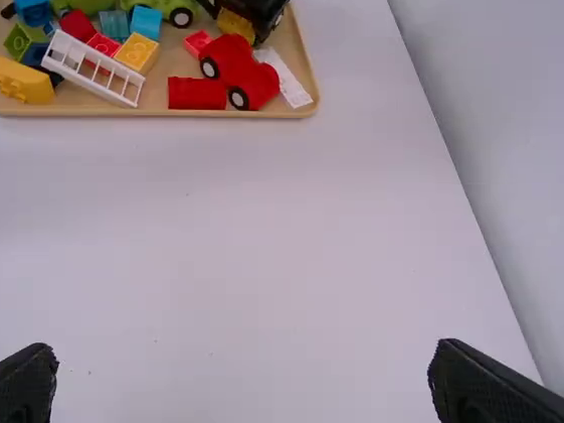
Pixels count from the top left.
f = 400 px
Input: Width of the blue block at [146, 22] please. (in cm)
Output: Approx. 3.4 centimetres.
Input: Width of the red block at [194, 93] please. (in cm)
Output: Approx. 3.4 centimetres.
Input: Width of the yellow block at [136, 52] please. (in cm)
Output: Approx. 3.6 centimetres.
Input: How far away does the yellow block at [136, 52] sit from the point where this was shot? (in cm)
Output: Approx. 43.4 centimetres.
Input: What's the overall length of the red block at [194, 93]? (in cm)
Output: Approx. 6.3 centimetres.
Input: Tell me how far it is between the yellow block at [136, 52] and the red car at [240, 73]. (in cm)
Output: Approx. 11.8 centimetres.
